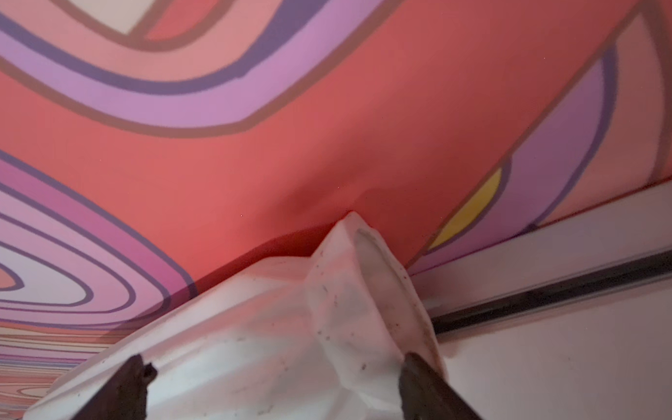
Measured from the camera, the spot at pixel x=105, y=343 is 24 centimeters away.
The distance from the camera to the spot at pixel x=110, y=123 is 9 centimeters.
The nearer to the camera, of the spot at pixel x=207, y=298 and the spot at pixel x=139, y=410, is the spot at pixel x=139, y=410.
